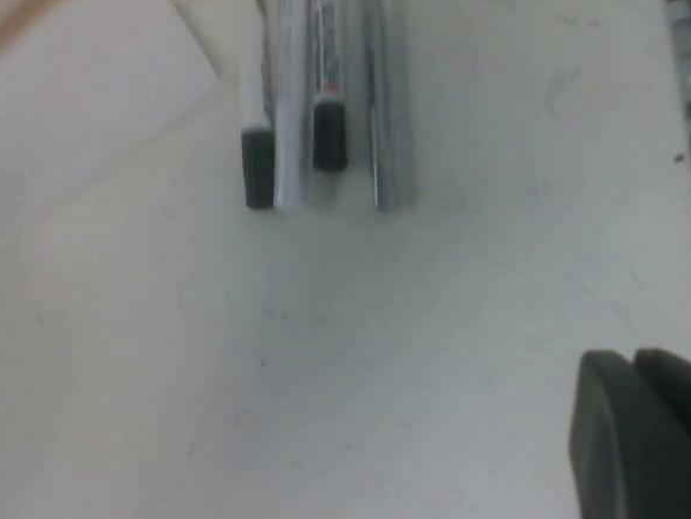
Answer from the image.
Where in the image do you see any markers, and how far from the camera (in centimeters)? [260, 110], 35.4 centimetres
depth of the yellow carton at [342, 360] no yellow carton in view
